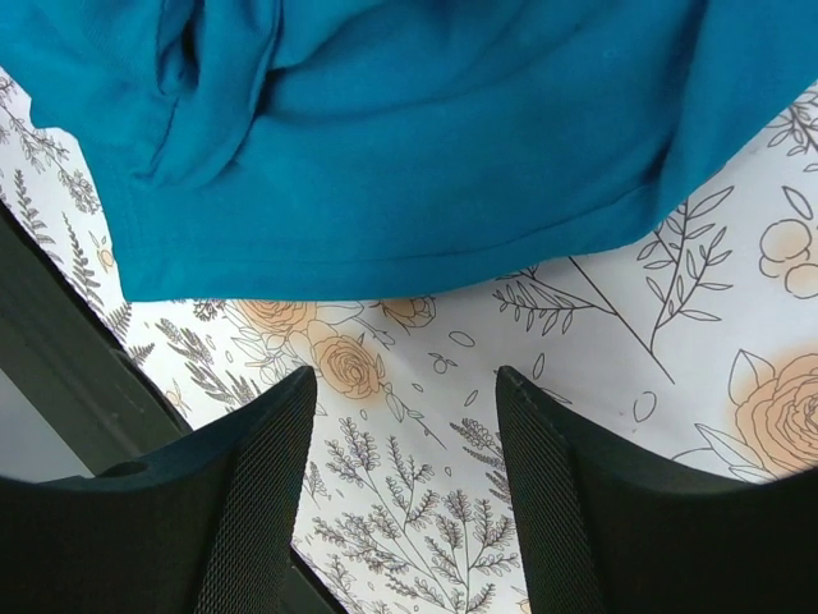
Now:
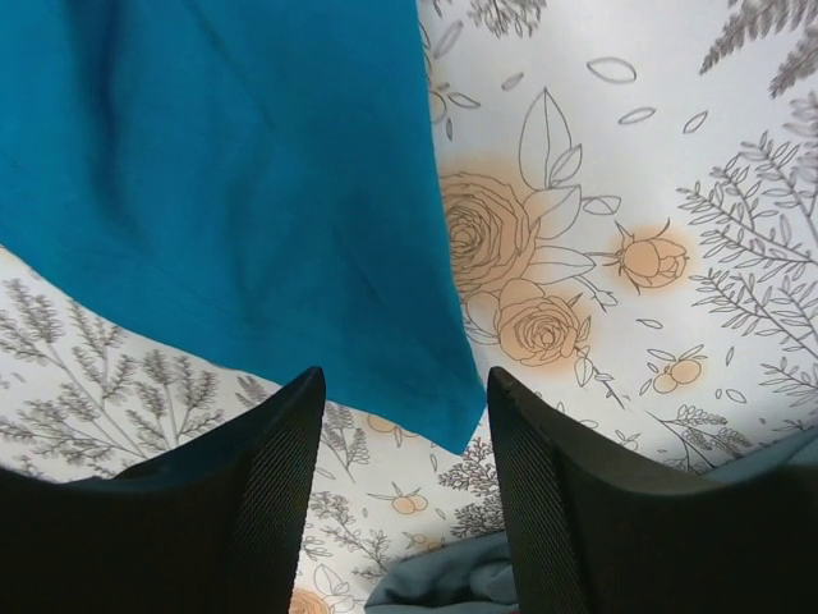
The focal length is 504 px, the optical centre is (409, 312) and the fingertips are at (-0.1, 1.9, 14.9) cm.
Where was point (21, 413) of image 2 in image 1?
[337, 521]
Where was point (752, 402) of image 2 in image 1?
out of view
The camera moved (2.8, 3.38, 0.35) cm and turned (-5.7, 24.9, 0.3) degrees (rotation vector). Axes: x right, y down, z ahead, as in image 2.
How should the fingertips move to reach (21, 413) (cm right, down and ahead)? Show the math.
Same point in image 1: (337, 521)
Lens distortion: small
With the camera's turn undone = (337, 521) rotated by (5.7, -24.9, -0.3) degrees = (91, 495)
Shift in y = 495 - 413 = 82 px
Pixels from centre = 495 - 312 = 183 px
Depth = (focal length * move down - pixels from centre * move ahead) / shift = (504 * 3.38 - 183 * 0.35) / 82 = (1703.52 - 64.05) / 82 = 1639.47 / 82 = 20.0 cm
Right of the camera ≈ -15.7 cm
Down from the camera ≈ 4.1 cm
From the fingertips = (right, down, depth) - fingertips = (-15.7, 4.1, 20.0) - (-0.1, 1.9, 14.9) = (-15.6, 2.2, 5.1) cm
Between the fingers? no
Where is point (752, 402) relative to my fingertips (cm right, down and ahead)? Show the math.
Same point in image 1: out of view, so can't triangulate
Depth ≈ 17.2 cm
Right of the camera ≈ 11.9 cm
Down from the camera ≈ 3.1 cm
From the fingertips = (right, down, depth) - fingertips = (11.9, 3.1, 17.2) - (-0.1, 1.9, 14.9) = (12.0, 1.2, 2.3) cm
Between the fingers? no
